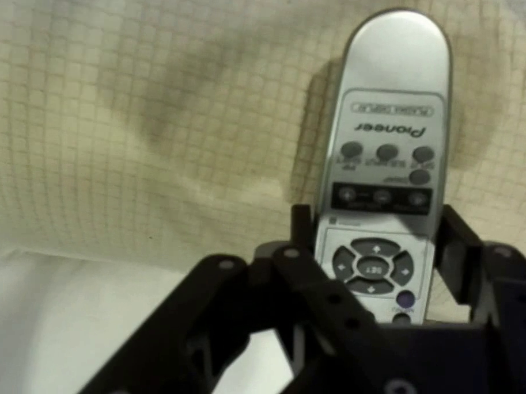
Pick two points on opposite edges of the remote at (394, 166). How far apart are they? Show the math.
Real size ≈ 4.2 cm
Edge pixels: (326, 156), (445, 174)
Size in pixels = √((445 − 326)² + (174 − 156)²) = 120 px
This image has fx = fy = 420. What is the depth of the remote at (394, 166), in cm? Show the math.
Distance from the camera = focal length × real size / size in pixels = 420 × 4.2 / 120 = 14.7 cm
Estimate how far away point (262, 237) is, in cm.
21.0
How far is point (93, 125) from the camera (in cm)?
17.8
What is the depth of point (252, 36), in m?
0.175
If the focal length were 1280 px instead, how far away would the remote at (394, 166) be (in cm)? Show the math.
Distance from the camera = focal length × real size / size in pixels = 1280 × 4.2 / 120 = 44.8 cm
